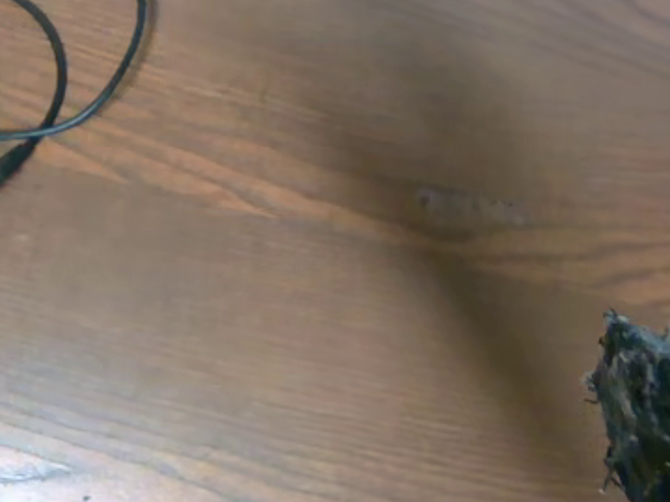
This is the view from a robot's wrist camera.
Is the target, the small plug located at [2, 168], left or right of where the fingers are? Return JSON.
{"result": "left"}
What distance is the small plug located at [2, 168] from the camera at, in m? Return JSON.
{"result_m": 0.405}
